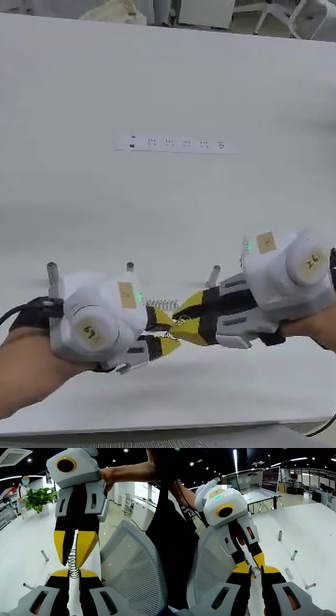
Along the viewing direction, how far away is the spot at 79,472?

~0.079 m

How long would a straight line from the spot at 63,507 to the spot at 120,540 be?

~0.217 m

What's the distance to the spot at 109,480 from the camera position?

~0.134 m

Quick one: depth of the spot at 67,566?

~0.247 m

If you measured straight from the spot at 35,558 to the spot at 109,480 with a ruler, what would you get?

~0.388 m

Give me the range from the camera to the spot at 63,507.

~0.107 m

